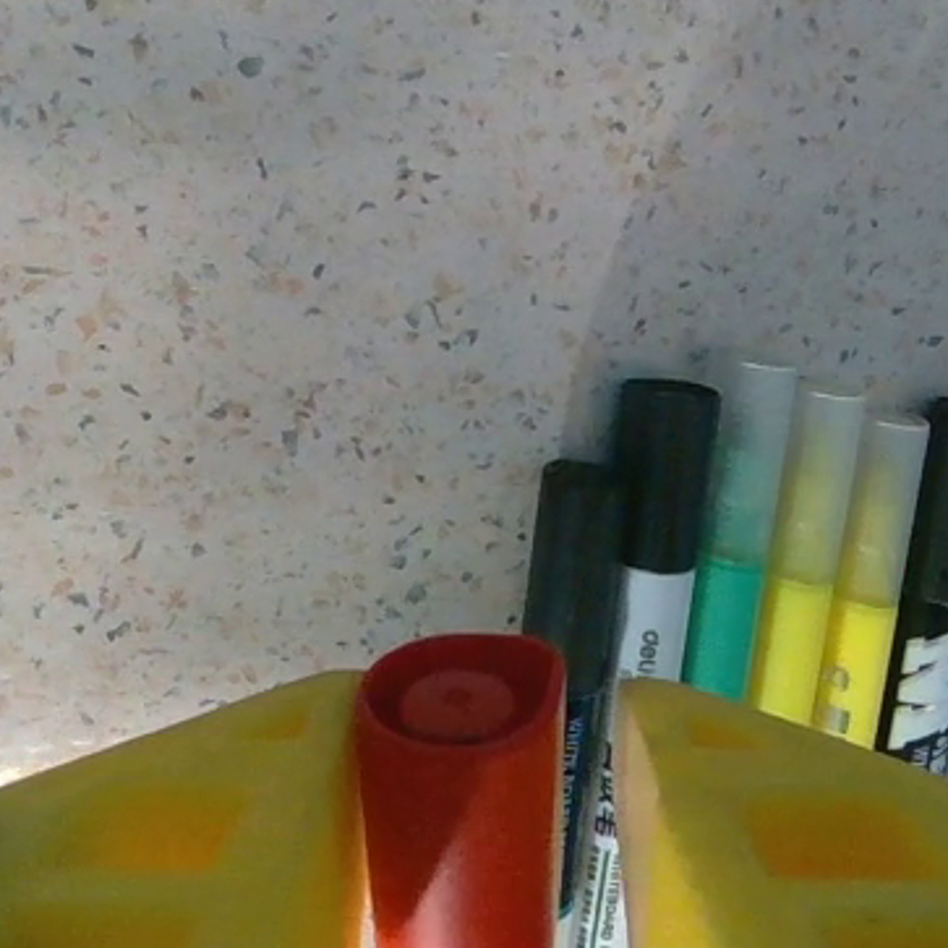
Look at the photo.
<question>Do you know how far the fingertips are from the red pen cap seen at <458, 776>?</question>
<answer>1.5 centimeters</answer>
